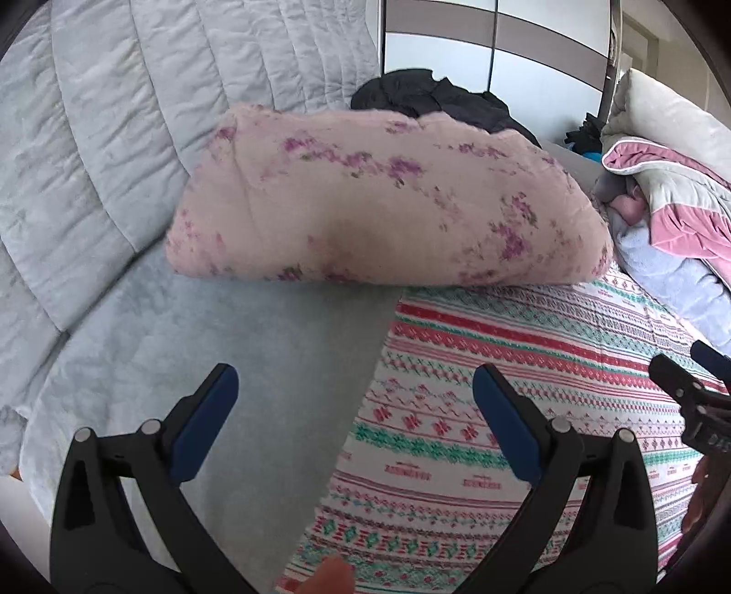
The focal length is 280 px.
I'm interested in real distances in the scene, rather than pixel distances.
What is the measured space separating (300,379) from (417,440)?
124mm

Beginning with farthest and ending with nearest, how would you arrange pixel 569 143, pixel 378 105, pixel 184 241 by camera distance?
pixel 569 143, pixel 378 105, pixel 184 241

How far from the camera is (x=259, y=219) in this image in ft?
0.770

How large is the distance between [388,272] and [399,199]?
0.219 ft

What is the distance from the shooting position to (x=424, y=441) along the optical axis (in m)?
0.218

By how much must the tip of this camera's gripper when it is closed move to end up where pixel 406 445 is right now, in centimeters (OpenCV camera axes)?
(4.5, 10.1, 8.5)

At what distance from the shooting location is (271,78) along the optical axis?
44.7cm

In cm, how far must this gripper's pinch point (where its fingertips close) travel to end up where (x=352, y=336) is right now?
16.4

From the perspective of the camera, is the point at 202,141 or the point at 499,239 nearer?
the point at 499,239

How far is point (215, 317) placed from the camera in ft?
0.988

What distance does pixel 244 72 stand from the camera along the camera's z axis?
0.376 m

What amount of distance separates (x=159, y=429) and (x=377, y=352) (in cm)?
23.6

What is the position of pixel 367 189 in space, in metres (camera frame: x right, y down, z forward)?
(0.010, -0.092, 0.242)

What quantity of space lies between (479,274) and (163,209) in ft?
1.296

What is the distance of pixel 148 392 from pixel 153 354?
0.160 feet

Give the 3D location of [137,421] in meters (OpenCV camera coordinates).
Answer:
(-0.231, 0.138, 0.205)

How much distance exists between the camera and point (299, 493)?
18.4 cm

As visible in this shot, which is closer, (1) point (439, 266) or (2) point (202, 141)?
(1) point (439, 266)

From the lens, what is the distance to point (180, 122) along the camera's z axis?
0.964ft

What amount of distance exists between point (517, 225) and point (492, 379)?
205 mm

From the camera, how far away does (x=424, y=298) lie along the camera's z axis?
0.327 m

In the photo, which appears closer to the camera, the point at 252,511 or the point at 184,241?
the point at 252,511

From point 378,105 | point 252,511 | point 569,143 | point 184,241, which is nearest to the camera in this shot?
point 252,511

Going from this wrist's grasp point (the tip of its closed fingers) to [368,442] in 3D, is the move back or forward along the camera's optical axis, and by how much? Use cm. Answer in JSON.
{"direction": "forward", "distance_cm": 8.7}

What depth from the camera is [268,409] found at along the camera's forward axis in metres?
0.237

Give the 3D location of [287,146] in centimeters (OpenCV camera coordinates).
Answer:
(-7.9, -16.7, 28.6)

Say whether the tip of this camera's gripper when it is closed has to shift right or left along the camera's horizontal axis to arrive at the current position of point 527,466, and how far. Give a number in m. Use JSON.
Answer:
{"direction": "right", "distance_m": 0.052}
